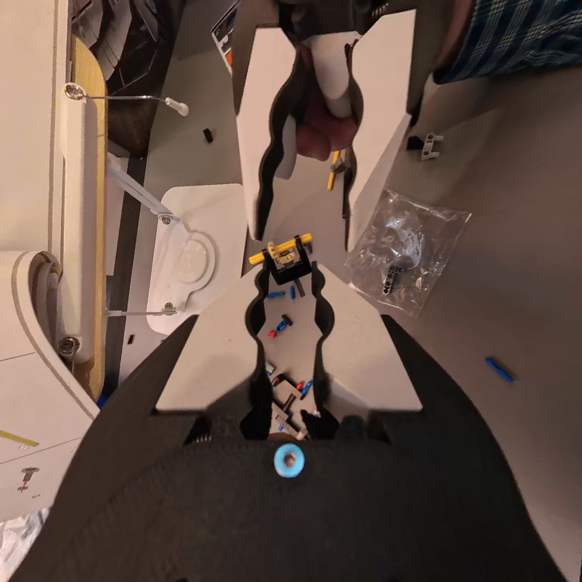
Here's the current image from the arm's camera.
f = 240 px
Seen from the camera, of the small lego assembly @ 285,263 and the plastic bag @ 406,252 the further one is the plastic bag.
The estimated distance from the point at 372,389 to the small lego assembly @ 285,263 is 0.095 m.
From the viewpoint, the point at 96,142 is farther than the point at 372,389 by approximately 0.137 m.
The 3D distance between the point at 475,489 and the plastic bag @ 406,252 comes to 0.236 m.
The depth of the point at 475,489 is 0.048 m.
